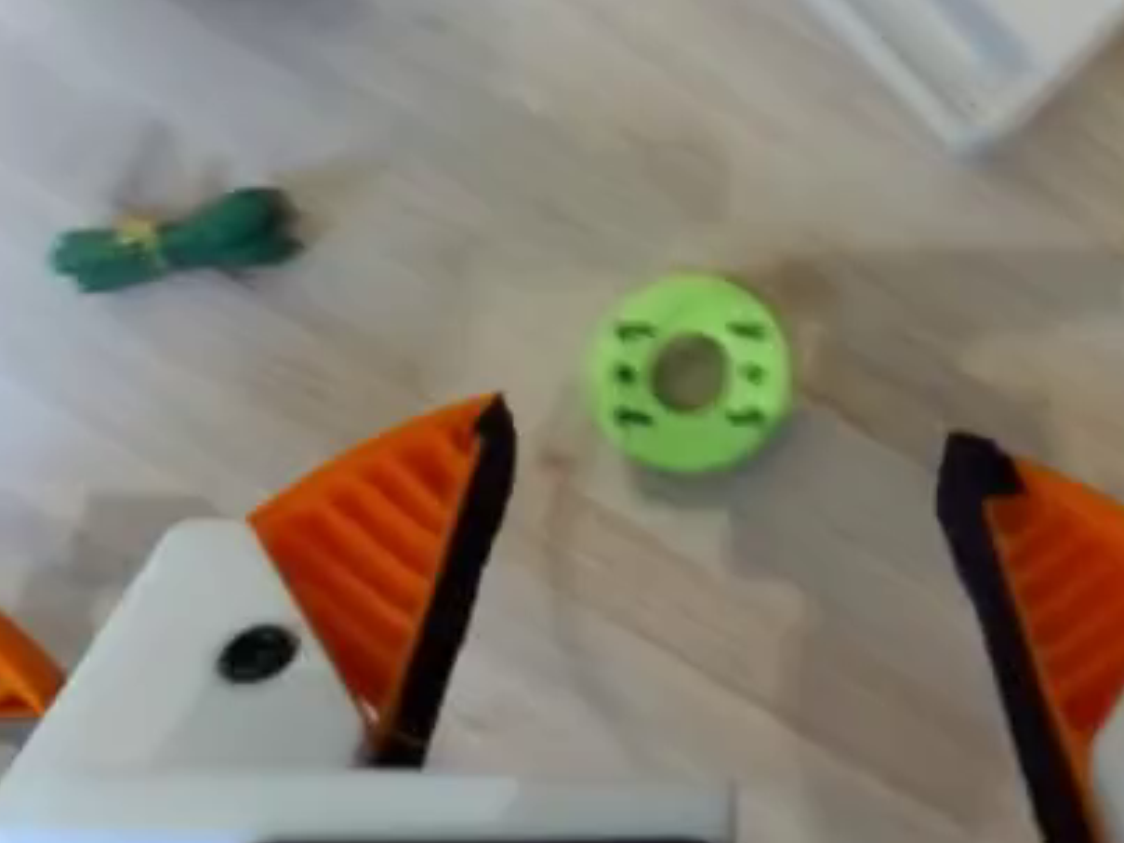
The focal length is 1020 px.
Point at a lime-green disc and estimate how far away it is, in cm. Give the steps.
Pixel: (690, 369)
Opposite edges: (589, 372), (787, 372)
Span in the image = 787 - 589 = 198 px
Physical span ~ 8.7 cm
Depth = focal length * physical span / span in the image = 1020 * 8.7 / 198 = 44.8 cm
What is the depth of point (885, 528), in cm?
47.1
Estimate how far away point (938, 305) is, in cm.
46.5
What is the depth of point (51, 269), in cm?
46.8
